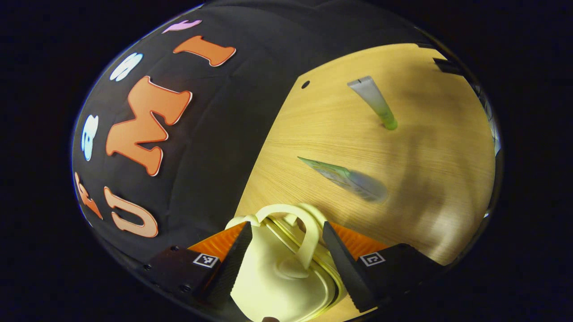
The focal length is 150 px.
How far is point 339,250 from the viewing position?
3.43 inches

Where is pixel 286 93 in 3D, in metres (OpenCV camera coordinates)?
(0.001, -0.390, 0.626)

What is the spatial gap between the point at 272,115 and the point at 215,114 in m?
0.262

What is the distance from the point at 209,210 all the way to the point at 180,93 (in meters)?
0.596

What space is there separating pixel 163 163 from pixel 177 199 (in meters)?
0.184

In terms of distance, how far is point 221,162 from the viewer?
0.576 m

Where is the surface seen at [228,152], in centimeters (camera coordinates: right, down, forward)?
(-25.4, -5.7, 58.8)

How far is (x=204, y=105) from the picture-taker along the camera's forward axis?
465 millimetres

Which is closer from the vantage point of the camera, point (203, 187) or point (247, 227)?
point (247, 227)

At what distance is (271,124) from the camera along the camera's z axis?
666mm

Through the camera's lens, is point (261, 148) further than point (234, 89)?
Yes

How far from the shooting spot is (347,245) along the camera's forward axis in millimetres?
89

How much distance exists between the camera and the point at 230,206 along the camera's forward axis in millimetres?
623

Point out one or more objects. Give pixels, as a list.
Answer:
- blurred green tube (344, 177)
- suitcase (277, 273)
- green cap (390, 124)
- wooden table (429, 147)

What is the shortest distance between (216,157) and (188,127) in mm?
196

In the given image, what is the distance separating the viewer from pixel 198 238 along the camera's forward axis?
1.776 feet

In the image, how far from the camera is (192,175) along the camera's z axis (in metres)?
0.507

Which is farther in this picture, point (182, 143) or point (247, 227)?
point (182, 143)
